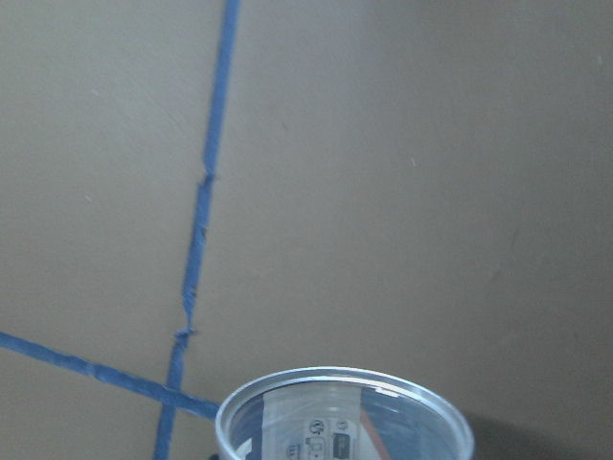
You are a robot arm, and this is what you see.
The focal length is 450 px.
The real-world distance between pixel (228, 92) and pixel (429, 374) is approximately 19 centimetres.
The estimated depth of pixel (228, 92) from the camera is 26 centimetres.
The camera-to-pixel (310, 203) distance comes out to 24 centimetres.
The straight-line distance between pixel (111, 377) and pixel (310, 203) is 17 centimetres.
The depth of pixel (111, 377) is 28 centimetres.
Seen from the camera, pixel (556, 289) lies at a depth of 20 centimetres.
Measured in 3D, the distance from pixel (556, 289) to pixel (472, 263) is 4 centimetres.
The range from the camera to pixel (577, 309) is 20 centimetres.
